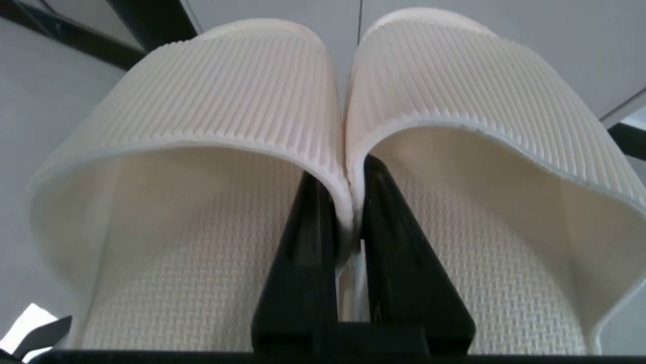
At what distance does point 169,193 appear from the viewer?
0.144 meters

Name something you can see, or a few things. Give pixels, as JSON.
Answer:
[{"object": "cream slippers", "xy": [203, 131]}]

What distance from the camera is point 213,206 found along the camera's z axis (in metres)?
0.144
